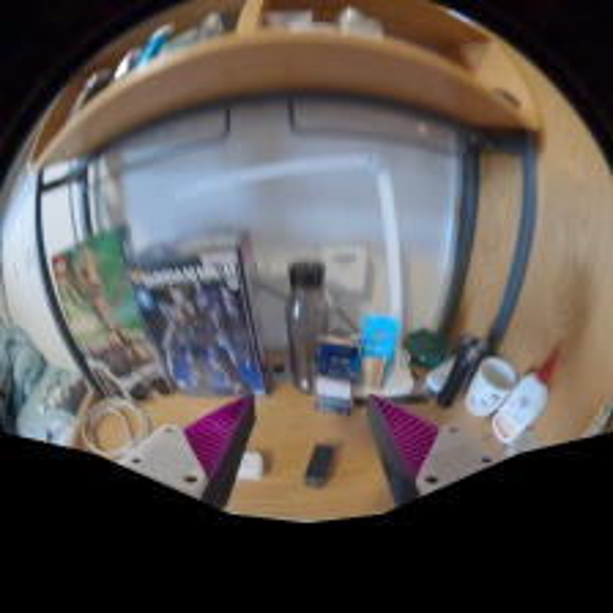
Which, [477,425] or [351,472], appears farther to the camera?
[477,425]

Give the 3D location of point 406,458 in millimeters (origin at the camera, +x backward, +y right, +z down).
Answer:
(-78, 41, 64)

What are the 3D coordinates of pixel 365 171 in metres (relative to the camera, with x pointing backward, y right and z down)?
(-0.408, 0.115, -0.265)

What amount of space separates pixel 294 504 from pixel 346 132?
0.624 m

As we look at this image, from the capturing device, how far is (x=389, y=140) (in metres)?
0.367

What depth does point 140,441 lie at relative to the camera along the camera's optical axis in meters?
0.316

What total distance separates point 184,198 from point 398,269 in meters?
0.428

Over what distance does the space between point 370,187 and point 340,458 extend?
0.497m

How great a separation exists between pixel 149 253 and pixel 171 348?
16.6 centimetres

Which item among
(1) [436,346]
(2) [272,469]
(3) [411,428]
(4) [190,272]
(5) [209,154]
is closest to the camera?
(3) [411,428]

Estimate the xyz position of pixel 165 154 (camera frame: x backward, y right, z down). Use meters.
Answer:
(-0.345, -0.287, -0.307)

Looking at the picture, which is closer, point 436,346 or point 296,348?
point 296,348

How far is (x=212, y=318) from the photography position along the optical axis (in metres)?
0.334

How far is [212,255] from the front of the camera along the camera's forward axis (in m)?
0.282

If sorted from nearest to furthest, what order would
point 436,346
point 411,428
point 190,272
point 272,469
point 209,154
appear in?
point 411,428, point 190,272, point 272,469, point 209,154, point 436,346

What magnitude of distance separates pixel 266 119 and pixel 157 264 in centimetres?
32.4

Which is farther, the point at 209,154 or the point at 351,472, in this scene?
the point at 209,154

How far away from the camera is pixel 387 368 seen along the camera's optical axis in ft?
1.329

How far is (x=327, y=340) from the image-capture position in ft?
1.193

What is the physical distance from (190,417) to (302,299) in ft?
1.056

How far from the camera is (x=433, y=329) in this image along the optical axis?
58.7cm

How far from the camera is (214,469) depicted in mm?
72

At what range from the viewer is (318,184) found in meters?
0.417
